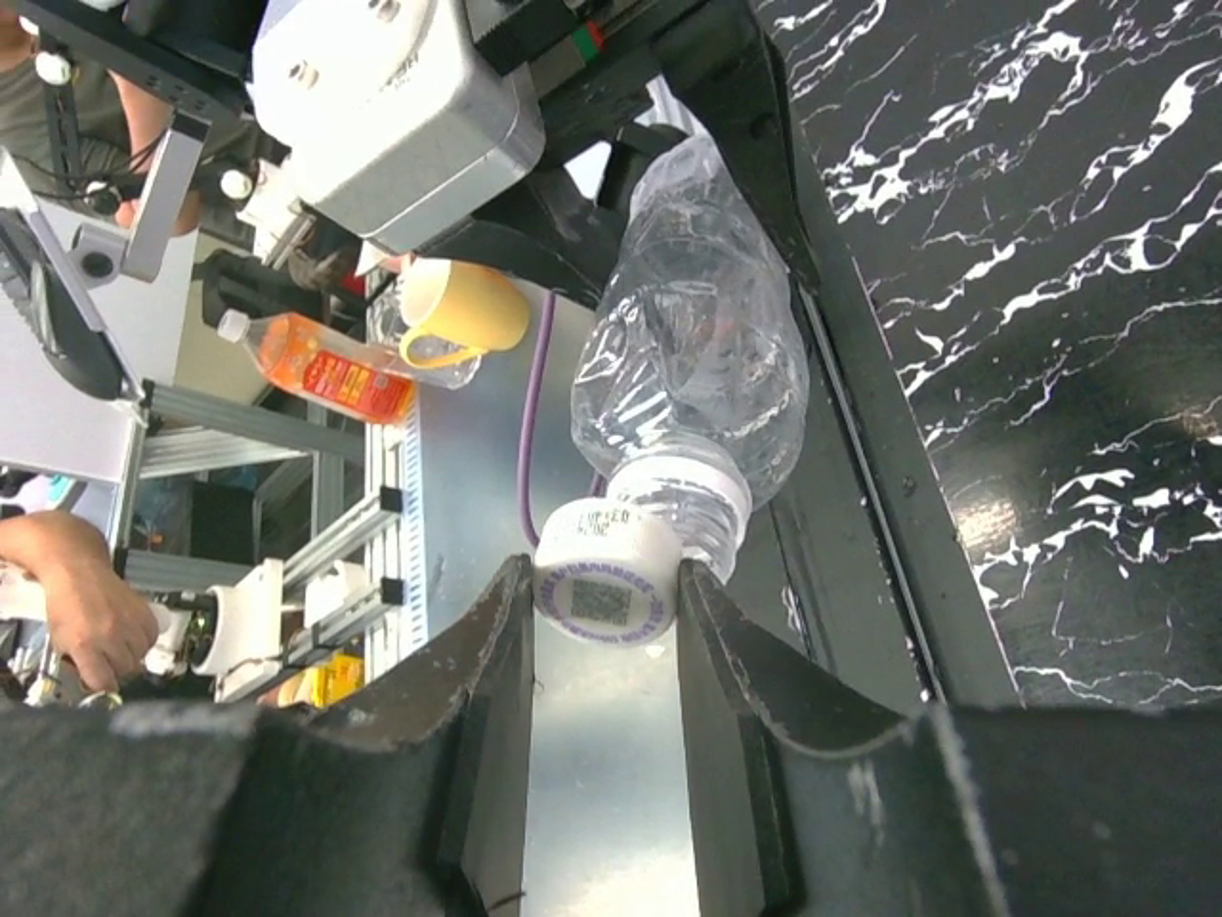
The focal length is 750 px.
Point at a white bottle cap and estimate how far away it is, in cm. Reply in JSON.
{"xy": [608, 558], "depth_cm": 13.3}
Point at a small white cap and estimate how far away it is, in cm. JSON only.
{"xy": [235, 323], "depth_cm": 76.2}
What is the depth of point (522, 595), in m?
0.120
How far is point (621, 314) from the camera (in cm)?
19.4
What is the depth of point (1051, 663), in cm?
35.6
